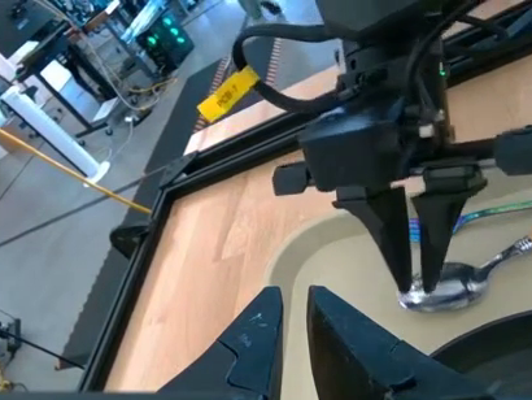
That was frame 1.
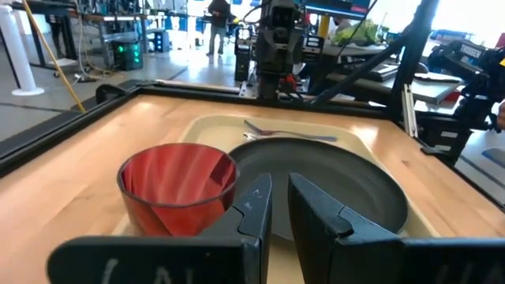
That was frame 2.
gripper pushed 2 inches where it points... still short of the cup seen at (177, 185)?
Yes
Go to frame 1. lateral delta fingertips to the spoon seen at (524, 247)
Right by 7.1 inches
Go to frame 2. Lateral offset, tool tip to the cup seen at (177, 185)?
Left by 3.3 inches
